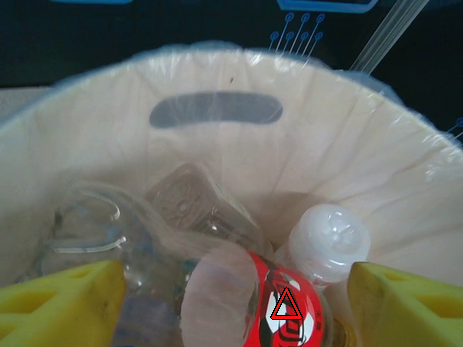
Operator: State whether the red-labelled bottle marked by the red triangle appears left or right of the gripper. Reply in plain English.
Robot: Pretty sure it's right.
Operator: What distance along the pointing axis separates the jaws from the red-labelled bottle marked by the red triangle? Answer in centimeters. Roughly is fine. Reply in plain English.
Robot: Something like 4 centimetres.
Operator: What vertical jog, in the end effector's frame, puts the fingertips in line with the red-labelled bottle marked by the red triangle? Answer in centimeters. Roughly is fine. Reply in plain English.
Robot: The red-labelled bottle marked by the red triangle is 7 centimetres down.
